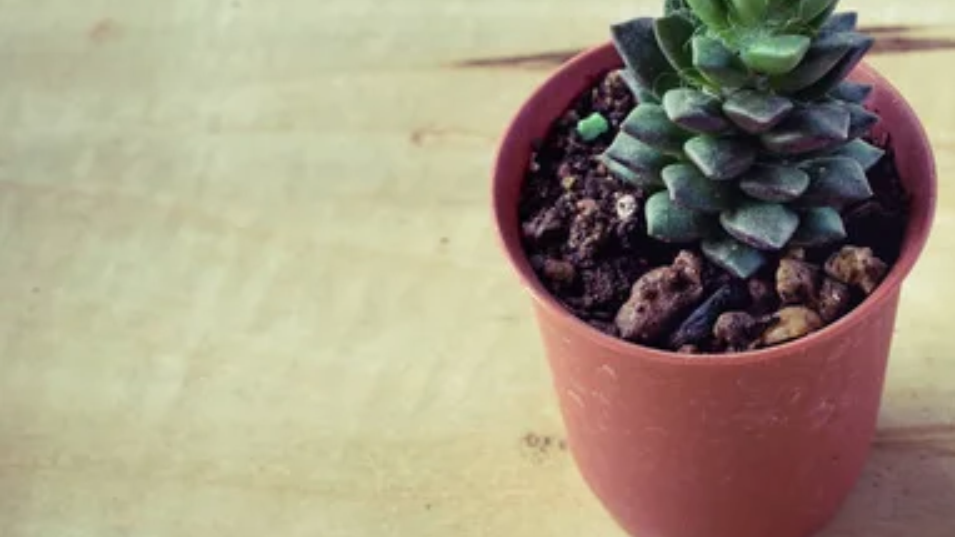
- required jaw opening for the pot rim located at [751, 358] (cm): 5.8
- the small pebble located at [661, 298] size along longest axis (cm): 1.4
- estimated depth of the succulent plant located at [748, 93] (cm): 30.1
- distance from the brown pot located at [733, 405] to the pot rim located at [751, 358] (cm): 1.1
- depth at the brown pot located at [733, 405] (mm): 311
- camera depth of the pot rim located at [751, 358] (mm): 302
